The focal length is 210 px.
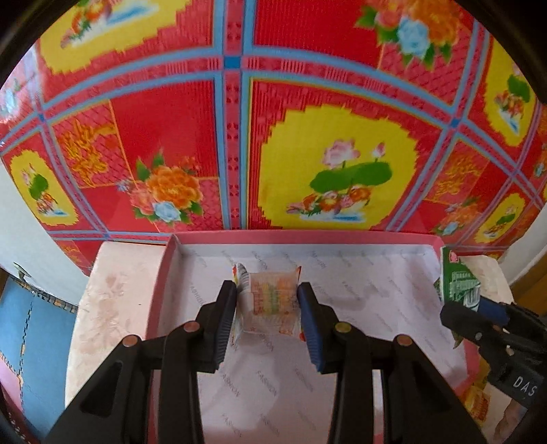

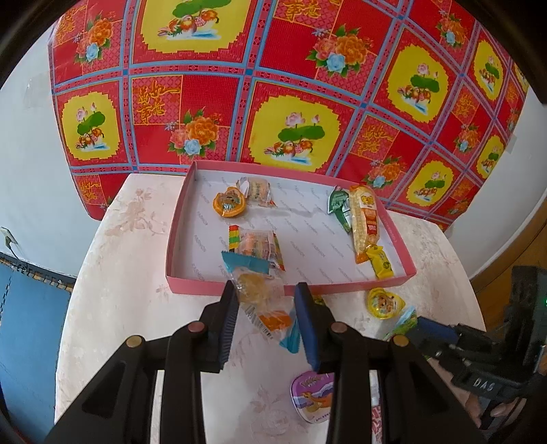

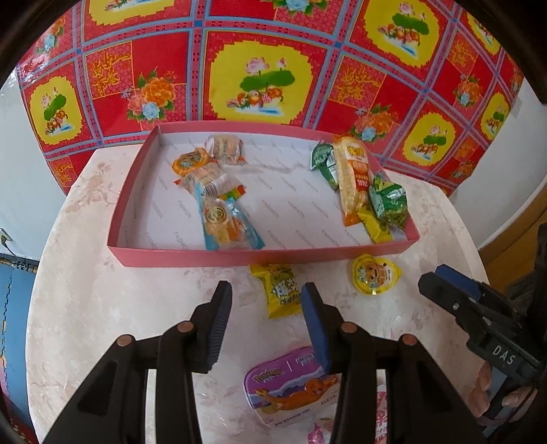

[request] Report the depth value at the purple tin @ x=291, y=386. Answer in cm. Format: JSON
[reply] {"estimate_cm": 10.4}
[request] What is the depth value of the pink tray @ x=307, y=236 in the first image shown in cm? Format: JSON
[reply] {"estimate_cm": 17.4}
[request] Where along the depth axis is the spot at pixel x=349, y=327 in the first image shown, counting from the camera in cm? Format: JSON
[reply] {"estimate_cm": 7.5}
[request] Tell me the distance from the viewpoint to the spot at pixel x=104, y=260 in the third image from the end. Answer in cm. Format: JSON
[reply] {"estimate_cm": 16.9}
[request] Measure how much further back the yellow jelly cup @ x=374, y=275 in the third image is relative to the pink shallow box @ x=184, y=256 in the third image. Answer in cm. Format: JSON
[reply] {"estimate_cm": 2.3}
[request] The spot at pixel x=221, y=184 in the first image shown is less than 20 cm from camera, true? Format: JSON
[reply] {"estimate": true}
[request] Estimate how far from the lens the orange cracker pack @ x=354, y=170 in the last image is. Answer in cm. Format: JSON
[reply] {"estimate_cm": 19.5}
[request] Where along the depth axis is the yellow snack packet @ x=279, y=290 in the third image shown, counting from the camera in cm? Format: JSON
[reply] {"estimate_cm": 14.5}
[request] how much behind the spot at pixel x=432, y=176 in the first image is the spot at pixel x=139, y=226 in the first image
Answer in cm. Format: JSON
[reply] {"estimate_cm": 4.5}
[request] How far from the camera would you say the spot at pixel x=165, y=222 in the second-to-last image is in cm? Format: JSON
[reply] {"estimate_cm": 21.7}
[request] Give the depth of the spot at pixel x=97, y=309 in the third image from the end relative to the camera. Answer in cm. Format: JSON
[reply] {"estimate_cm": 13.5}
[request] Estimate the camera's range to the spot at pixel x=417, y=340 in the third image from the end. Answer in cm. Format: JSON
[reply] {"estimate_cm": 13.8}
